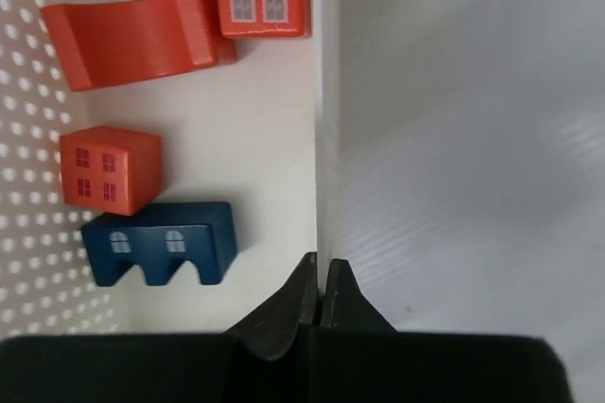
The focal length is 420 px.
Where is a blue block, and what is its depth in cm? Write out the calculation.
Pixel: (167, 234)
Opposite edges: (85, 246), (235, 242)
Apparent size = √((235 − 85)² + (246 − 242)²) = 150 px
True size ≈ 6.4 cm
Distance from the camera = focal length × true size ÷ apparent size = 420 × 6.4 ÷ 150 = 17.9 cm
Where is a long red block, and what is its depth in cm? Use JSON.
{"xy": [165, 33], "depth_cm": 16.2}
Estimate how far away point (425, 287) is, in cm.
22.3
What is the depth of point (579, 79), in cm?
18.1
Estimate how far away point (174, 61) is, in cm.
16.6
